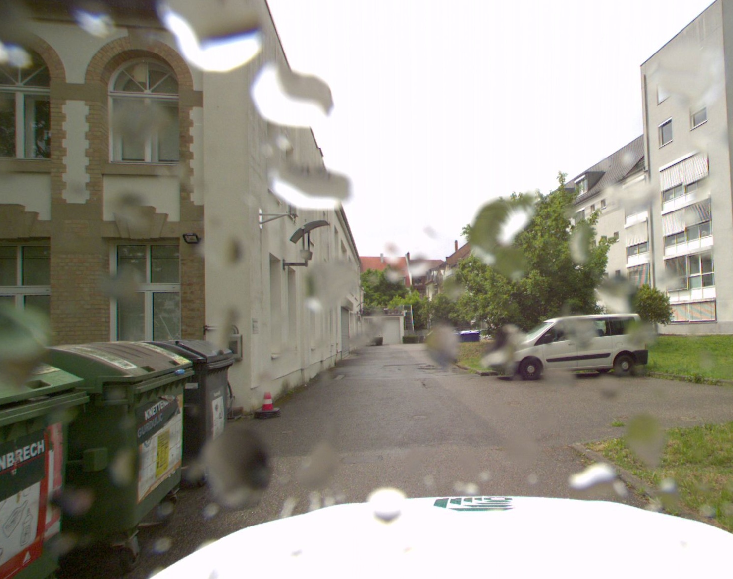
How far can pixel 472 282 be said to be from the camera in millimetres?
23963

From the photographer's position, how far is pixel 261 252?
10.6m

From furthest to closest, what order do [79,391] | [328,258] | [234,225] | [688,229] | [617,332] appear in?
1. [688,229]
2. [328,258]
3. [617,332]
4. [234,225]
5. [79,391]

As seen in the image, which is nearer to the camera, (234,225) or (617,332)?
(234,225)

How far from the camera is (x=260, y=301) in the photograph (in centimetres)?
996

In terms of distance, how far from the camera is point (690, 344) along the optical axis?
19.0m

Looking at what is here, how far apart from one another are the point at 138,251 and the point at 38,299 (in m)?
1.98

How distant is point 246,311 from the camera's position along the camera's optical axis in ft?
31.3

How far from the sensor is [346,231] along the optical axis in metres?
34.1

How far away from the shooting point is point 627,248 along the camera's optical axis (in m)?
34.1

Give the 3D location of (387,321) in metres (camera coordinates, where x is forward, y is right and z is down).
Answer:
(66.28, 3.30, 4.40)

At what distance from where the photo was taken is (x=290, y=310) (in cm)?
1430

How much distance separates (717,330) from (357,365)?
2113cm

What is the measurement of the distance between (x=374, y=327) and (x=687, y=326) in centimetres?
4301

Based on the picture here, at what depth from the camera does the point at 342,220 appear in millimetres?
31041

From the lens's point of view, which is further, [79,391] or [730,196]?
[730,196]

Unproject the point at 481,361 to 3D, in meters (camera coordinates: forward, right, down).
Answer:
(18.80, 4.73, 2.89)

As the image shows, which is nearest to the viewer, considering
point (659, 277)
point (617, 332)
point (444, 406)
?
point (444, 406)

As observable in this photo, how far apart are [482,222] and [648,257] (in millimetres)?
15579

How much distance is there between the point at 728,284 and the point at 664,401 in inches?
894

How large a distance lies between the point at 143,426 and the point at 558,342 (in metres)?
12.5

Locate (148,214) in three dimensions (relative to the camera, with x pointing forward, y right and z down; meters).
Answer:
(9.82, -3.79, -1.30)

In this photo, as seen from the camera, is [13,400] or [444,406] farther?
[444,406]
